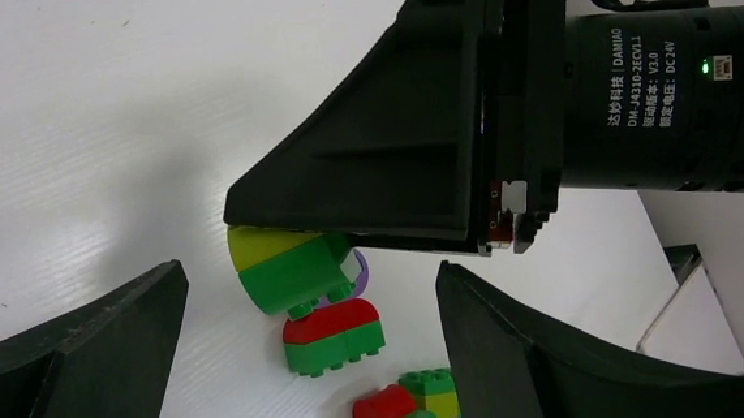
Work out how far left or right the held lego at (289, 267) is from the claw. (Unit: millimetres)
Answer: Left by 7 mm.
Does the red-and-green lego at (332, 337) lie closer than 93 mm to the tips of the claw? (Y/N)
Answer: N.
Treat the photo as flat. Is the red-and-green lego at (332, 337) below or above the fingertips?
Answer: Below.
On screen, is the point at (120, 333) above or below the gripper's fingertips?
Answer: Below.
